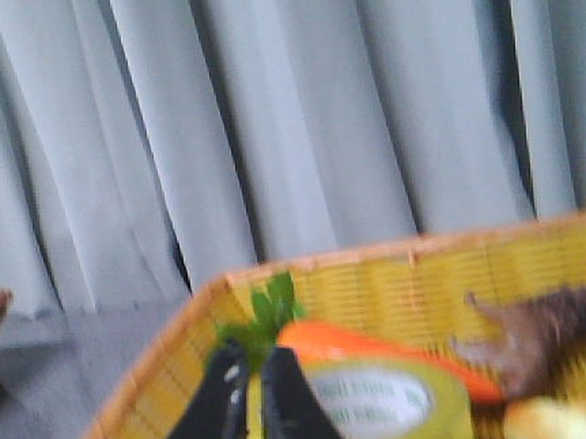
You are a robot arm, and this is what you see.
The range from the camera to the point at (381,415) is 0.347 meters.
The camera is separated from the point at (53,233) by 0.733 meters.
The distance from the point at (53,233) to the point at (159,271) is 0.138 meters.
In this photo, of the point at (205,190) and the point at (196,373), the more distant one is the point at (205,190).
The camera is separated from the point at (381,195) by 0.651 meters.
The additional distance from the camera to the point at (159,271), beyond the point at (354,385), is 0.344 meters.
